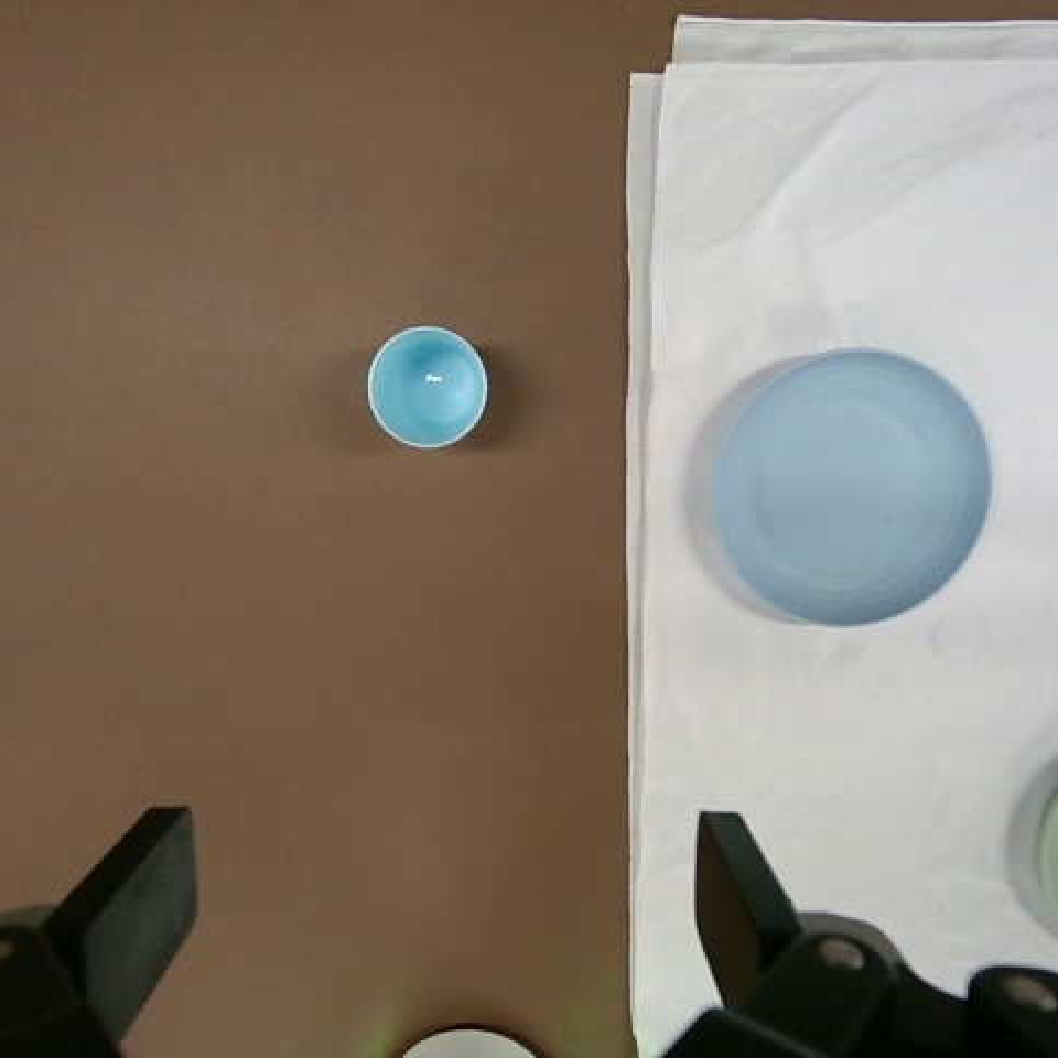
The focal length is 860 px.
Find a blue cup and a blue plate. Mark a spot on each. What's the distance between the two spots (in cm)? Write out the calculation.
Blue cup: pixel (426, 373), depth ≈ 59.3 cm
Blue plate: pixel (851, 474), depth ≈ 61.7 cm
Difference across the image ≈ 31.3 cm
Depth difference = 61.7 - 59.3 = 2.4 cm
Total distance = √(difference across the image² + depth difference²) = √(31.3² + 2.4²) = 31.4 cm
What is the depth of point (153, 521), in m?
0.643
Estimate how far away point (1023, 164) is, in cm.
58.6
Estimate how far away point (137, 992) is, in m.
0.126
